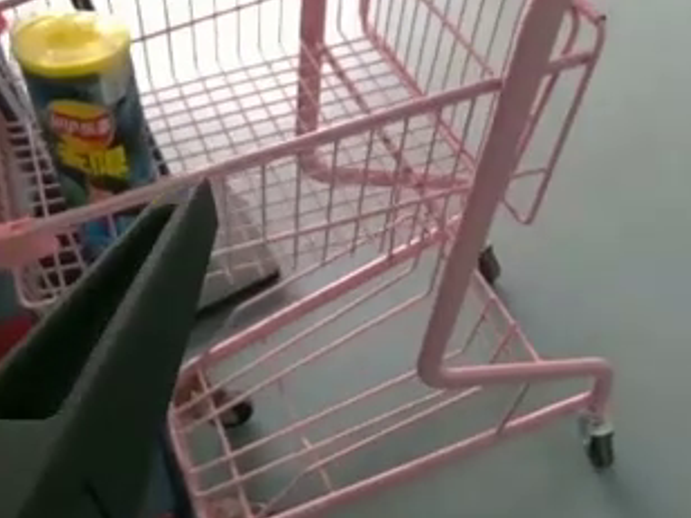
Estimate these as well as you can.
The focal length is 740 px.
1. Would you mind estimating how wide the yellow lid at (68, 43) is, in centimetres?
around 7.0 centimetres
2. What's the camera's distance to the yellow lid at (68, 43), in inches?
around 17.9 inches
